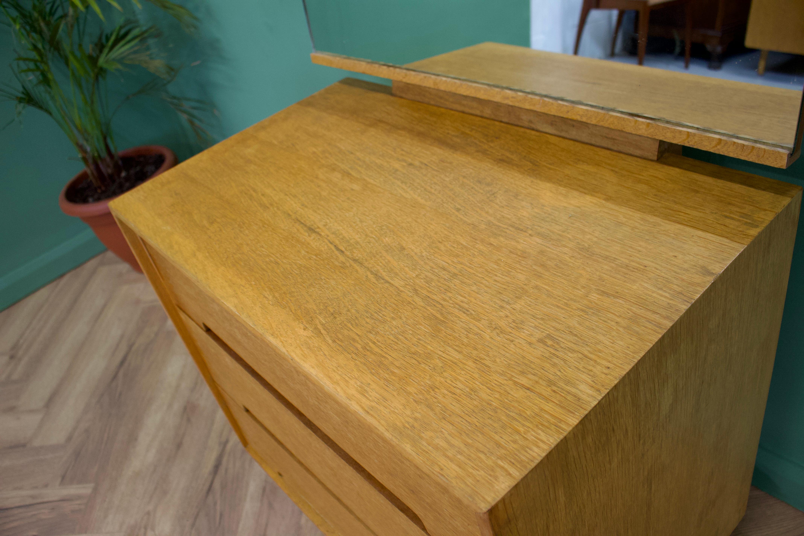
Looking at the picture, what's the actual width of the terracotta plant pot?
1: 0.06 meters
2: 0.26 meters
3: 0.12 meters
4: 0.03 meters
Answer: 2: 0.26 meters
